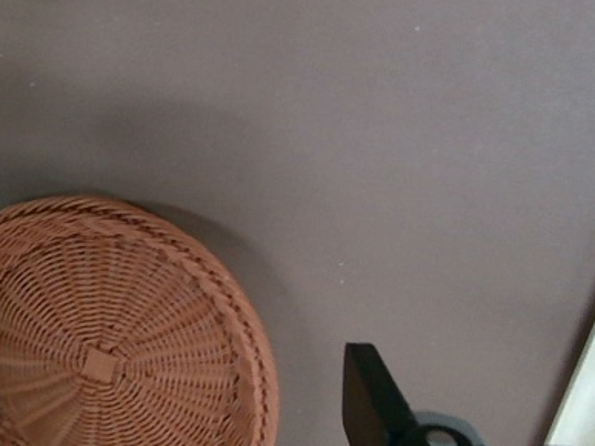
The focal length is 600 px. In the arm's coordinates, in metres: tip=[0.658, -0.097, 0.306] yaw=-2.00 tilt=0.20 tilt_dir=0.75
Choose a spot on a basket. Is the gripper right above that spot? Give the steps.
Basket: at (99, 357)
Where the gripper would land: (271, 189)
Offset right in the image ≈ -0.140 m
Offset up in the image ≈ -0.139 m
Image right, in the arm's axes = (cos(yaw), sin(yaw)) = (cos(-2.00), sin(-2.00)) = (-0.416, -0.909)
Image up, in the arm's axes = (-sin(yaw), cos(yaw)) = (0.909, -0.416)
Move = offset right * image right + offset up * image up = -0.140 * (-0.416, -0.909) + (-0.139) * (0.909, -0.416) = (-0.068, 0.185) m
Target = tip + move = (0.658, -0.097) + (-0.068, 0.185) = (0.590, 0.088) m
Distance to move = sqrt((-0.068)^2 + 0.185^2) = 0.197 m
Lined up (within 0.02 m)? 0.197 >= 0.02, so no
